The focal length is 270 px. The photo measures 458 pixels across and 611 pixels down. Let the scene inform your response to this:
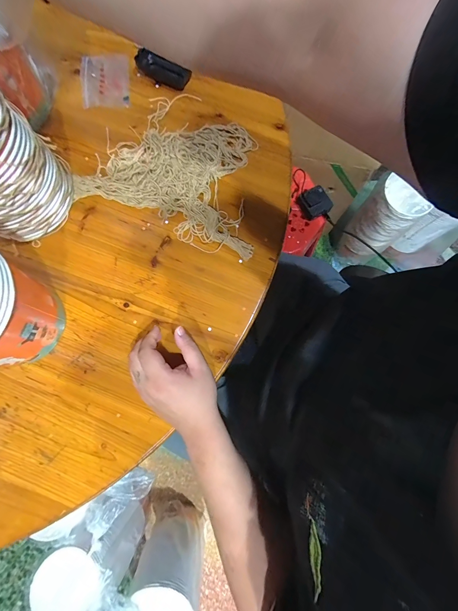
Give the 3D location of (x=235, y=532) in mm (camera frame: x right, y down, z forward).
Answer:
(8, 282, 337)

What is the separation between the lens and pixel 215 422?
359mm

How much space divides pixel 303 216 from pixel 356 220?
34.0cm

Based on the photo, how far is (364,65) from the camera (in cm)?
18.9

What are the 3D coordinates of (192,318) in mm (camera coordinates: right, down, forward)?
(-60, 21, 440)

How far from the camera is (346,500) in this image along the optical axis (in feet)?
0.74

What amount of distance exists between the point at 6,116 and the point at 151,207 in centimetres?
20.9

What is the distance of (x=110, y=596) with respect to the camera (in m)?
0.55

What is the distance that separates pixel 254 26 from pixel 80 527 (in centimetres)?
95.3

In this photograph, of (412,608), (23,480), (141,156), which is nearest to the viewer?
(412,608)

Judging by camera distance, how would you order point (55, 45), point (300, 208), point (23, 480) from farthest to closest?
point (300, 208)
point (55, 45)
point (23, 480)

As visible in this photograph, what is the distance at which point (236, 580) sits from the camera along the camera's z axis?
0.33m

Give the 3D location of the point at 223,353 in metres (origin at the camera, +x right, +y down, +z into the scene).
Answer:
(-0.009, 0.076, 0.428)

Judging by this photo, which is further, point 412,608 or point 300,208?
point 300,208

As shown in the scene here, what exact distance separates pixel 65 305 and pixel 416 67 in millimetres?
495

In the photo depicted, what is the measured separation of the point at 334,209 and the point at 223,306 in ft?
2.60

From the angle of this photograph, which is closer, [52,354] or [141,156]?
[52,354]

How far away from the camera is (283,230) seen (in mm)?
476

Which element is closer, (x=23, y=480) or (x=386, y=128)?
(x=386, y=128)

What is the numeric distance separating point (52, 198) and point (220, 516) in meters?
0.52

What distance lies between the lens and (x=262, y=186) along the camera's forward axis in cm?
49.5

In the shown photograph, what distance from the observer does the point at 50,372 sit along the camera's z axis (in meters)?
0.42

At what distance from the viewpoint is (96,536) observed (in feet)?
2.12
